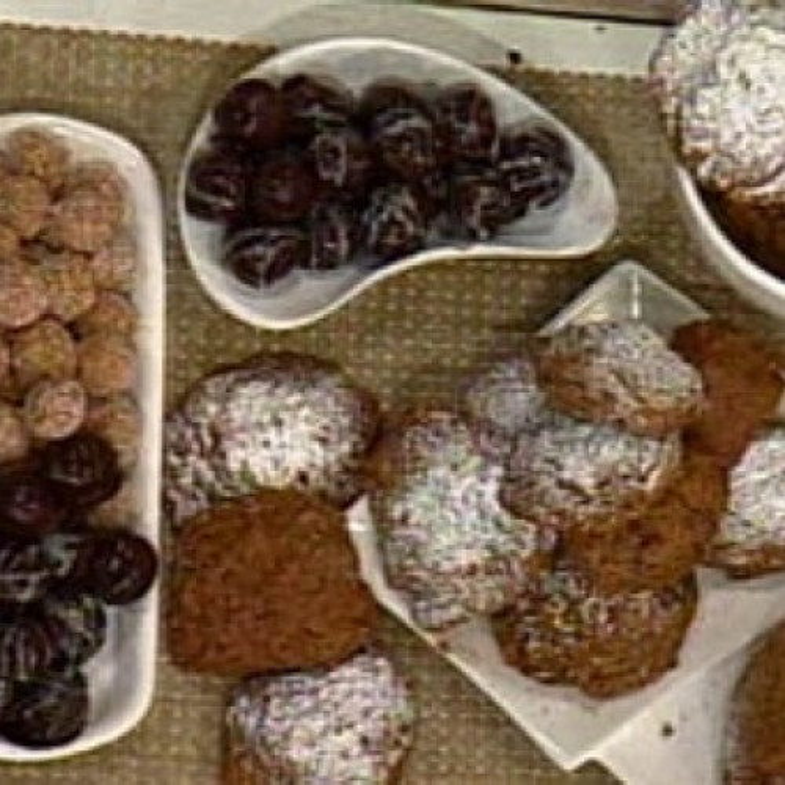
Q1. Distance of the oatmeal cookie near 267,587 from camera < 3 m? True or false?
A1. true

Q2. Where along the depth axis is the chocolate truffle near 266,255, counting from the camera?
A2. approx. 151.5 cm

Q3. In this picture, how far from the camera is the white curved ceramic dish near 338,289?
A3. approx. 154.3 cm

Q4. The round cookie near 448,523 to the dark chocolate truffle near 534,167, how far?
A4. approx. 13.0 cm

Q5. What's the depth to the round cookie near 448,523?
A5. approx. 152.2 cm

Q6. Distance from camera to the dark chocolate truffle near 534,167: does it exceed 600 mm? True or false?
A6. true

